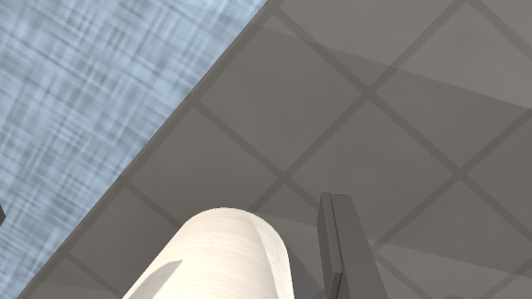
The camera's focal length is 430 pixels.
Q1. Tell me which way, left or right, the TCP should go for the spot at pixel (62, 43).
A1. left

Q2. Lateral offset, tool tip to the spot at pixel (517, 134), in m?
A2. right 0.143

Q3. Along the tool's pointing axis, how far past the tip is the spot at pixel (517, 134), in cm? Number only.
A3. 7.4

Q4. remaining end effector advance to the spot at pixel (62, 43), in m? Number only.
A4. 0.108

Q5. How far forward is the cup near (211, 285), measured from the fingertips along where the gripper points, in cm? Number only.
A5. 1.0

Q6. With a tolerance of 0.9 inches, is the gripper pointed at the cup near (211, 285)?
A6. Nope

